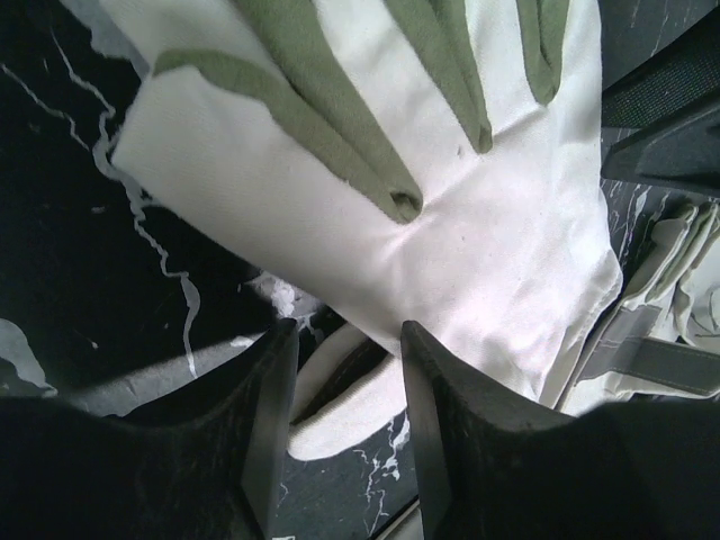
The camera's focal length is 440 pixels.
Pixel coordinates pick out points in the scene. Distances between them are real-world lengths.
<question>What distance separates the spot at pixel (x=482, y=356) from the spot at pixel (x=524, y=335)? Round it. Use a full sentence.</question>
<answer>The direct distance between the spot at pixel (x=482, y=356) and the spot at pixel (x=524, y=335) works out to 3 cm.</answer>
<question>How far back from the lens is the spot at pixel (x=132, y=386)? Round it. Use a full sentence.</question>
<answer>The camera depth at the spot at pixel (x=132, y=386) is 13 cm.</answer>
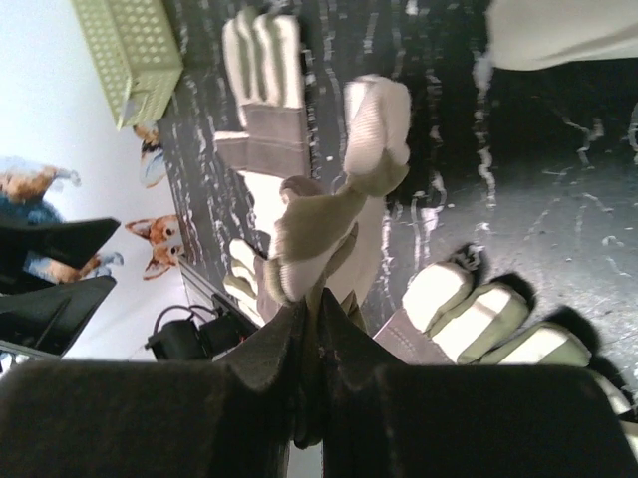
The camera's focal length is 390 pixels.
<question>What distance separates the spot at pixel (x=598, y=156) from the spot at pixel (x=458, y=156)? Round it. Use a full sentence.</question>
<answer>The direct distance between the spot at pixel (x=598, y=156) and the spot at pixel (x=458, y=156) works out to 8 cm.</answer>
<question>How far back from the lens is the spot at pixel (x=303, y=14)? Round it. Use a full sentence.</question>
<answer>The camera depth at the spot at pixel (x=303, y=14) is 34 cm.</answer>
